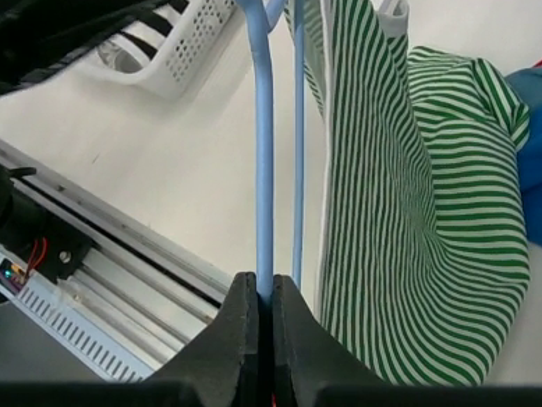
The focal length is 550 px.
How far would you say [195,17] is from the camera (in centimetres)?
65.6

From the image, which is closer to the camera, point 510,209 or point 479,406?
point 479,406

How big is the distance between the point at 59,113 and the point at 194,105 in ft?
0.726

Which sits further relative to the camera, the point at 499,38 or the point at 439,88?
the point at 499,38

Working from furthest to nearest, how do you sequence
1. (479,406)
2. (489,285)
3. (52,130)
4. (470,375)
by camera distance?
(52,130) > (489,285) > (470,375) > (479,406)

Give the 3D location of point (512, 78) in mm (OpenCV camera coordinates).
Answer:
(246, -127, 555)

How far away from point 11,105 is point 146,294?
1.369 feet

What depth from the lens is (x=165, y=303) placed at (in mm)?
606

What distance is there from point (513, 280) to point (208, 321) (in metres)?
0.303

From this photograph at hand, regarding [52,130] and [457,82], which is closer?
[457,82]

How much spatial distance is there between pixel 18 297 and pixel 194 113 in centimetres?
31.7

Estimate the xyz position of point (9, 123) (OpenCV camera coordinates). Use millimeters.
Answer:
(-393, -120, 816)

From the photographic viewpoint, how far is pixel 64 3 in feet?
0.533

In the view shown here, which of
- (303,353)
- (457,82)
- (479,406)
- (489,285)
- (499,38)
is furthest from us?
(499,38)

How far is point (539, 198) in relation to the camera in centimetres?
49.5

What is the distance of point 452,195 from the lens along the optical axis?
48.2 centimetres

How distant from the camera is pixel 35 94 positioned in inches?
32.31

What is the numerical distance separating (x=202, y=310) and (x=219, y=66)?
1.054 feet

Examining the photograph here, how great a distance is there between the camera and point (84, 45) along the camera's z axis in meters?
0.175

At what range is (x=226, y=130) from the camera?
26.40 inches

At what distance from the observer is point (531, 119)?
0.521m

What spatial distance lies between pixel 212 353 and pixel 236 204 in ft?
1.769

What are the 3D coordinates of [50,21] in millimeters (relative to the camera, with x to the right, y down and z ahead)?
(-67, -55, 166)
